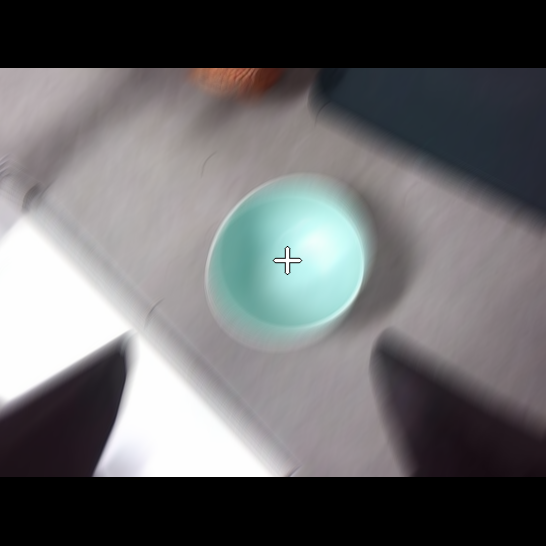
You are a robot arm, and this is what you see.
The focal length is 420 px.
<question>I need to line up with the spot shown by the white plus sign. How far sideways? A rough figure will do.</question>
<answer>1in right</answer>
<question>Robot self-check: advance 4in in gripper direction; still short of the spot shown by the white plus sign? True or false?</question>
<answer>true</answer>
